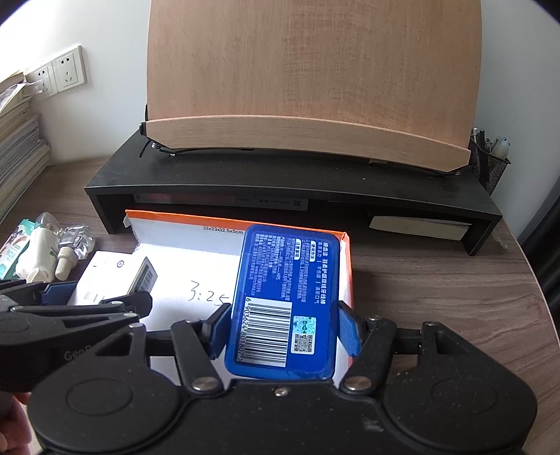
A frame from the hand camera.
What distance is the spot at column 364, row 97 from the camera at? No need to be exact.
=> 0.24 m
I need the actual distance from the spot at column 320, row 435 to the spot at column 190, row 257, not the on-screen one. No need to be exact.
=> 0.25 m
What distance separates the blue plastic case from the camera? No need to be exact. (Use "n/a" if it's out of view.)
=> 0.13 m
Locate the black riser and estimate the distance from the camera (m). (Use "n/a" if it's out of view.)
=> column 291, row 196, 0.24 m
